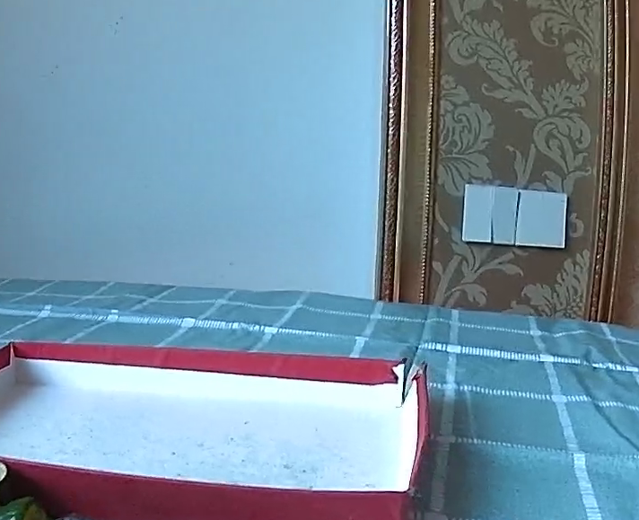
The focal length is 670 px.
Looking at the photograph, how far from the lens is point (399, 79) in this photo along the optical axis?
3.251 ft

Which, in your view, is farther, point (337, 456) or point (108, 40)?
point (108, 40)

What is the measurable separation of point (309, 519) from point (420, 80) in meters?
0.823

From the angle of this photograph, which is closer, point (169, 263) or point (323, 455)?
point (323, 455)

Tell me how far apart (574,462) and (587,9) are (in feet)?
2.844

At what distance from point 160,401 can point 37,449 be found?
0.349 feet

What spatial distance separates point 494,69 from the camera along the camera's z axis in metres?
1.011

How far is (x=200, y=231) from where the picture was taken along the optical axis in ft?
3.544

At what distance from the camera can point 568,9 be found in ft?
3.299

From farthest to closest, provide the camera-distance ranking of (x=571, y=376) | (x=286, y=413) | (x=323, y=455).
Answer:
(x=571, y=376), (x=286, y=413), (x=323, y=455)

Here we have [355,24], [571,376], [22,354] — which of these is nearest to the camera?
[22,354]

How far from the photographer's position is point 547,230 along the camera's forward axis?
1048mm

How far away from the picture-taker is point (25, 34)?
3.395 ft

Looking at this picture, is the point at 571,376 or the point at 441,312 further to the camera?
the point at 441,312

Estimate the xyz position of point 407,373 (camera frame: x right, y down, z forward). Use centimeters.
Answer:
(6.3, 8.0, 47.6)

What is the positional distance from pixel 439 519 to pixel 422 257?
72.6 centimetres

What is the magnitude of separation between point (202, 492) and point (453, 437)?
0.204 m

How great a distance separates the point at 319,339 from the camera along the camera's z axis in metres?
0.654

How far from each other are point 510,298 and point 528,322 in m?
0.308

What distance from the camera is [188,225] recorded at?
107.9 cm

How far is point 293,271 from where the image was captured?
3.557 ft

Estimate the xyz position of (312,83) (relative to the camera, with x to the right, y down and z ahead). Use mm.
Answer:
(-9, -281, 1040)

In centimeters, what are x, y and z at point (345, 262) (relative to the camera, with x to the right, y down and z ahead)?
(4.1, 0.4, 107.6)
